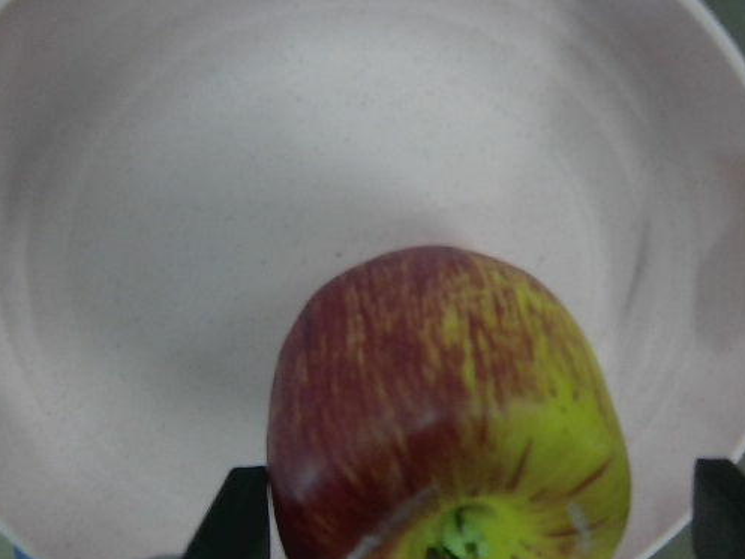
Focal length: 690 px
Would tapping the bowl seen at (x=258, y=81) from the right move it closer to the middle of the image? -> no
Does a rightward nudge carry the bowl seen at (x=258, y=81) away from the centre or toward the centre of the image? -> toward the centre
